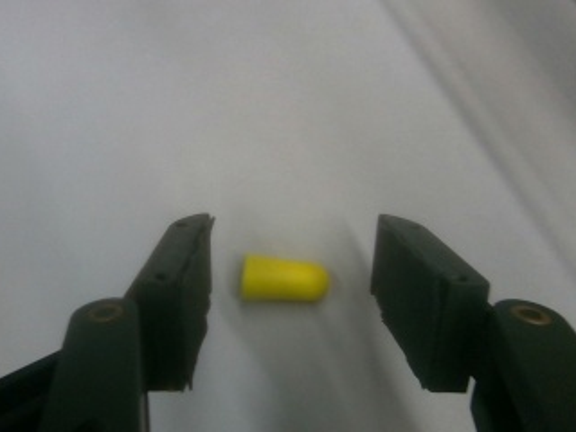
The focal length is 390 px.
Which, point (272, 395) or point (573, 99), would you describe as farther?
point (573, 99)

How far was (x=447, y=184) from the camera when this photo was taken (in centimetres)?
12.7

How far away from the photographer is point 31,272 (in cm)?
11.5

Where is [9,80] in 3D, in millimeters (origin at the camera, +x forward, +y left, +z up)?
(129, 98, 48)

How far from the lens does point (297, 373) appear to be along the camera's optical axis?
0.367 feet

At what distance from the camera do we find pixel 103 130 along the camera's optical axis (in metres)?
0.13

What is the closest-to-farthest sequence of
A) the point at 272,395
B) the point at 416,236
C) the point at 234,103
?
the point at 416,236, the point at 272,395, the point at 234,103

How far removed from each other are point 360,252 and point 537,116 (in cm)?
7.5

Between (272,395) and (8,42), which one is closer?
(272,395)

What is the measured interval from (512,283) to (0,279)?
0.509ft

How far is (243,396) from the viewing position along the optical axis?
11.0cm

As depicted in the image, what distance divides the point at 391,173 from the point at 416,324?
0.199ft

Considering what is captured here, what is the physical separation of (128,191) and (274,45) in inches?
2.79

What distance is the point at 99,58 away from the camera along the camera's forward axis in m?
0.13

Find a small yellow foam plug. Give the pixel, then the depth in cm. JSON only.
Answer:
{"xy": [283, 276], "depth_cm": 11.1}

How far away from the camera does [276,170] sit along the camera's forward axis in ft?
0.41

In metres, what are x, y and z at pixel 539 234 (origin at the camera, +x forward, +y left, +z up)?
(0.125, -0.076, -0.006)

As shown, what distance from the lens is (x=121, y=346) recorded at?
0.06 m
